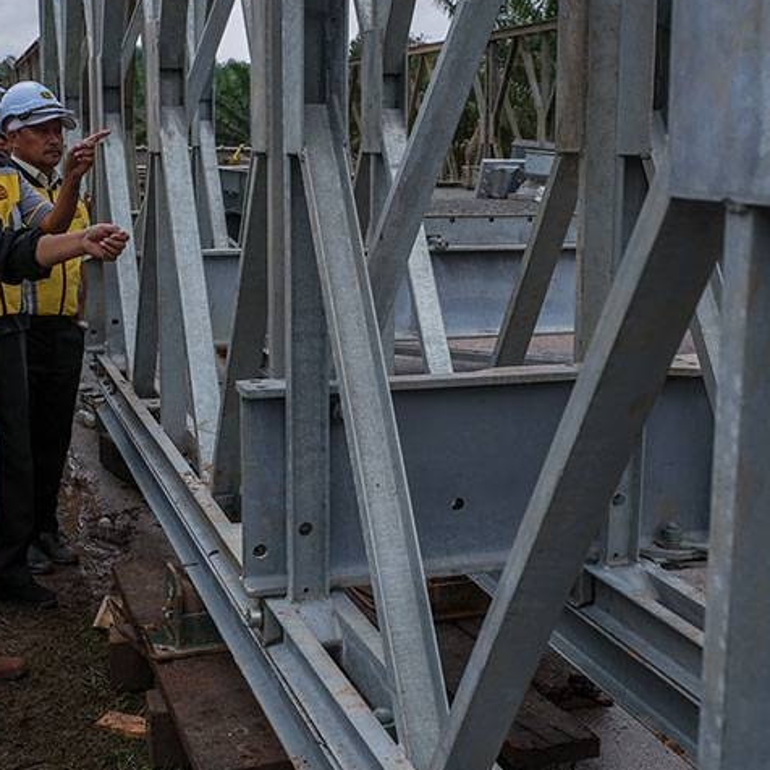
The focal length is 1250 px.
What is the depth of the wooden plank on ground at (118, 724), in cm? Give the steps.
Edges: (96, 720), (148, 731)
Real span ~ 16.7 cm
Span in pixels = sqrt((148 - 96)**2 + (731 - 720)**2) = 53 px
Distance = focal length * real span / span in pixels = 1250 * 16.7 / 53 = 393.9 cm
